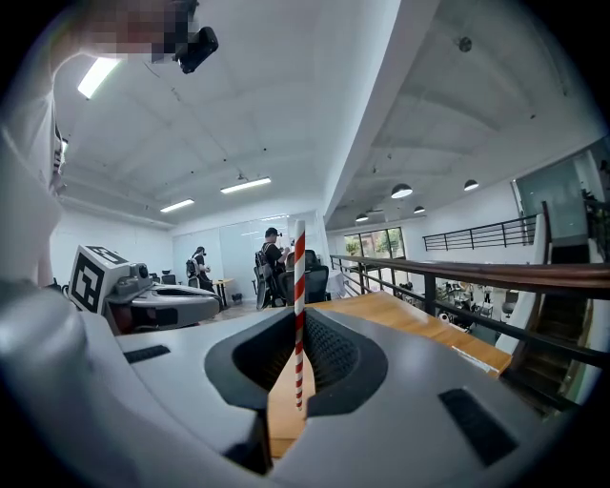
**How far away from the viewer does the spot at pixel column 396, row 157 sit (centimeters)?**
~343.9 centimeters

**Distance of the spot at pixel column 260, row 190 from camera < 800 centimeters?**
yes

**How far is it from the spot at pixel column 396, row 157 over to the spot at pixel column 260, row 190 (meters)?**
~4.164 meters

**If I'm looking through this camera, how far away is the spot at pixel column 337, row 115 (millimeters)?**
~1355 millimeters

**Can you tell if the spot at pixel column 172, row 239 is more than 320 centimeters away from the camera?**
yes

